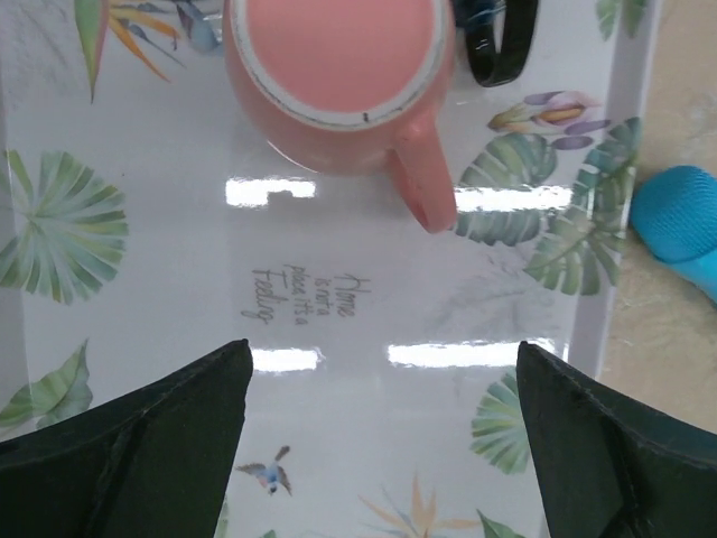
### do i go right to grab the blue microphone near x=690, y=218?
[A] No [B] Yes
B

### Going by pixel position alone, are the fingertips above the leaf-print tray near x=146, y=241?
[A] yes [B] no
B

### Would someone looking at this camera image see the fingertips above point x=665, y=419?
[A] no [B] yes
B

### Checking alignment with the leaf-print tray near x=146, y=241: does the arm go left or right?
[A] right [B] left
B

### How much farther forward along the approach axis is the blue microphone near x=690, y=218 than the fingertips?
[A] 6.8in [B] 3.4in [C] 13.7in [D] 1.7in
B

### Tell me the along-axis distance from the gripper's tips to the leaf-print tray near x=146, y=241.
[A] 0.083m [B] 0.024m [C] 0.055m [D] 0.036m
A

